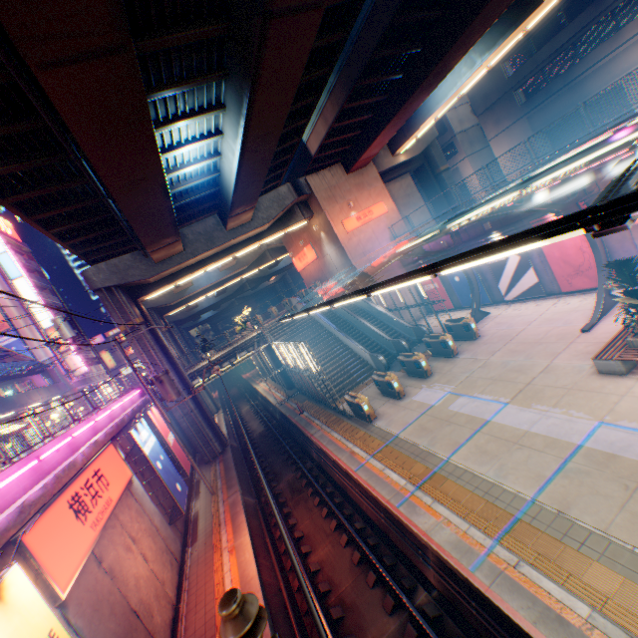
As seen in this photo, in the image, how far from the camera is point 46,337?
128ft

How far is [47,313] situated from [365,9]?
1812 inches

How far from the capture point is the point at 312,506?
14.2 m

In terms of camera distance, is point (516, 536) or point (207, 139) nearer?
point (516, 536)

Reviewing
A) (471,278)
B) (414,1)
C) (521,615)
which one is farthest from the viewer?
(471,278)

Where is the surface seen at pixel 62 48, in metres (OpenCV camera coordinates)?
(-5.16, -5.45, 6.42)

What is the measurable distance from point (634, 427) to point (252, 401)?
3302 centimetres

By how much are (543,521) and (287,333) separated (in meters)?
21.4

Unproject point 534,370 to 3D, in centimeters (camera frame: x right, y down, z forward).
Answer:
(862, 205, 1273)

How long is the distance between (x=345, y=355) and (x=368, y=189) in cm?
1450

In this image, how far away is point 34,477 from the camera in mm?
8477

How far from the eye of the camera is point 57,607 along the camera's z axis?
654cm

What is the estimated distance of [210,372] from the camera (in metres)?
28.6

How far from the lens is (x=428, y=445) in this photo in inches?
468

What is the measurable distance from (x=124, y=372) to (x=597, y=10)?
258 feet

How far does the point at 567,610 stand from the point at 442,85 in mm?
27169

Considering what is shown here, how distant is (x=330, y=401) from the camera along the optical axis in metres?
20.7

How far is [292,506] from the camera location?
14930 mm

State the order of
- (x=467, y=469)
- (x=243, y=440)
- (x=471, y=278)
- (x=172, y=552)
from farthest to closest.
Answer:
(x=243, y=440) > (x=471, y=278) > (x=172, y=552) > (x=467, y=469)

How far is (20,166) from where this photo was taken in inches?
409

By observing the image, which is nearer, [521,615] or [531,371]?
[521,615]

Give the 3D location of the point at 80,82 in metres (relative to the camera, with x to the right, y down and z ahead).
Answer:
(-5.44, -5.39, 7.27)
